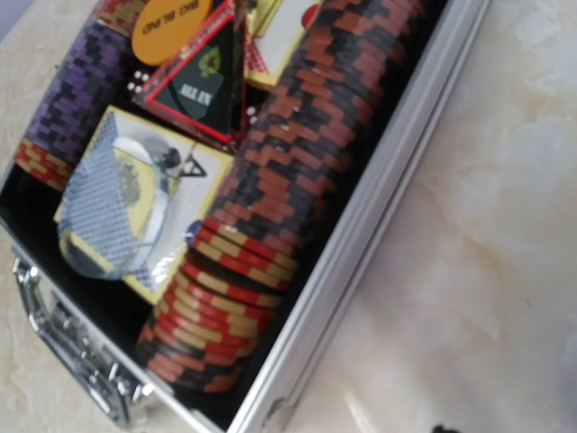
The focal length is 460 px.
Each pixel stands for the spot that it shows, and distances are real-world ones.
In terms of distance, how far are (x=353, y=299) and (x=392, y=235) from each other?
0.027m

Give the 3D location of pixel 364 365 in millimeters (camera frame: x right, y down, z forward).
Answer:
(28, 52, 154)

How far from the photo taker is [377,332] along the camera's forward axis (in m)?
0.155

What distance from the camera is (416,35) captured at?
14.6cm

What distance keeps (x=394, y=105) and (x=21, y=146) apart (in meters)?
0.185

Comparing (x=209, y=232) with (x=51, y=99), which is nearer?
(x=209, y=232)

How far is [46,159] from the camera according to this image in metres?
0.215

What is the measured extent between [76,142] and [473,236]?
0.190 metres

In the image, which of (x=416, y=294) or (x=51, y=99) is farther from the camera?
(x=51, y=99)

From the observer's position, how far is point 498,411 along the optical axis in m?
0.130

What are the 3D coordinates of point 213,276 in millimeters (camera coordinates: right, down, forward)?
(-22, 18, 139)

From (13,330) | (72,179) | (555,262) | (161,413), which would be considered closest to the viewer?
(555,262)

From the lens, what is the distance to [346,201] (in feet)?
0.486

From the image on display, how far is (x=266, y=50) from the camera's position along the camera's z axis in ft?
0.587

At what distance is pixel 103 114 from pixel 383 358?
0.179 meters

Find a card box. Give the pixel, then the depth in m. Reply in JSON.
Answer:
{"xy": [203, 179], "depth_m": 0.176}

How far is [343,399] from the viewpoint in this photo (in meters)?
0.154

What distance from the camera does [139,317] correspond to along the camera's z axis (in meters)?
0.171

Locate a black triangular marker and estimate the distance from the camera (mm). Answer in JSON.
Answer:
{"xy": [203, 90], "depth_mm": 186}
